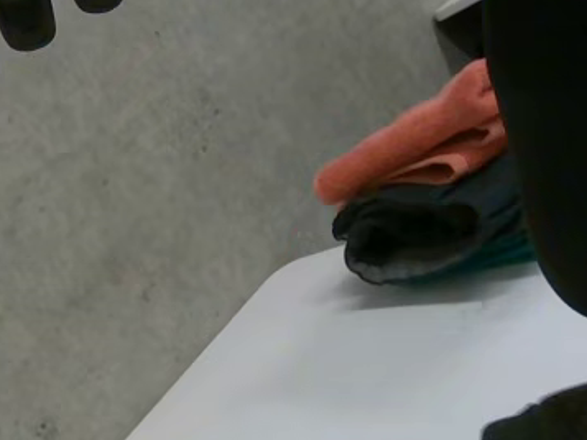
the spot at (25, 339) depth estimate (centimetres):
64.5
the spot at (165, 176) depth estimate (centimetres):
85.9
the spot at (328, 22) depth estimate (centimetres):
129.3
the spot at (280, 429) depth estimate (centimetres):
54.7
